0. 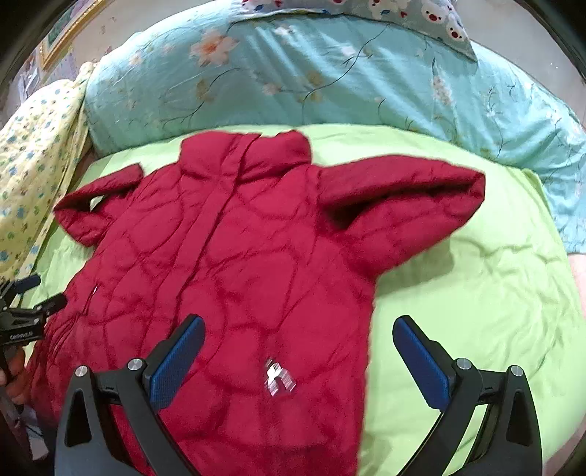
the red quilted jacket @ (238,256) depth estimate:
25.8cm
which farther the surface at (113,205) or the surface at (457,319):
the surface at (113,205)
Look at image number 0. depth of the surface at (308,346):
18.1cm
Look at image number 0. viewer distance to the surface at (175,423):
14.2cm
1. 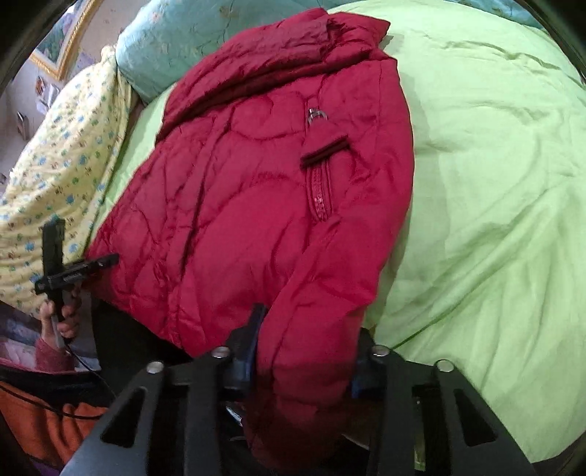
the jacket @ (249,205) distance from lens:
16.7cm
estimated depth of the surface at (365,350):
8.0cm
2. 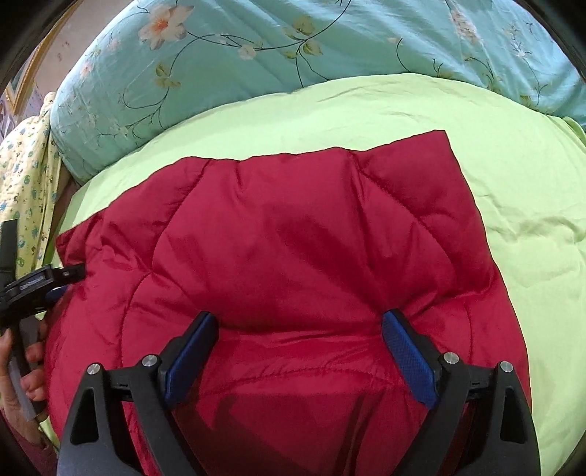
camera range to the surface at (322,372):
9.6cm
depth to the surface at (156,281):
11.5cm
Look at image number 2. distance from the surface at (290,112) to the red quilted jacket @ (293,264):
27.5cm
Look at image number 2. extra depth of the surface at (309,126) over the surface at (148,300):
15.2cm
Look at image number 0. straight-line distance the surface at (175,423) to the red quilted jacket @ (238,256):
20.0cm
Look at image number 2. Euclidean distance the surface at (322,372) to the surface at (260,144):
26.8cm
